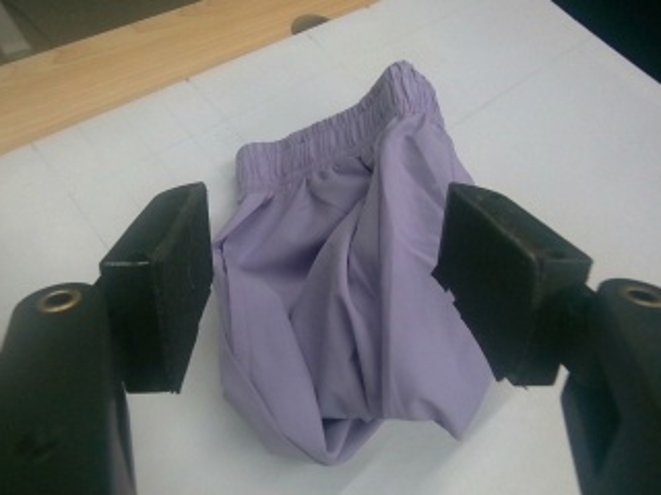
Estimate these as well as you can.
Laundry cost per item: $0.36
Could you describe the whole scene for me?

A crumpled purple garment with an elastic waistband lies on a white surface. Dark gripper jaws reach in from the left and right sides. A strip of light wood runs along the upper left, behind the garment.

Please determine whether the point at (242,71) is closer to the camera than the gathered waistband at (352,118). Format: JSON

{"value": false}

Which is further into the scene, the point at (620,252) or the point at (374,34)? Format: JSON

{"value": "point at (374,34)"}

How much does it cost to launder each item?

It costs $0.36 per item.

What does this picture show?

It shows a gripper's view of a rumpled piece of purple clothing on a pale tabletop.

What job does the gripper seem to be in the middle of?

Handling a piece of clothing, perhaps to fold it

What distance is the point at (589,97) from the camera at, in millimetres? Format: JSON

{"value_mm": 438}

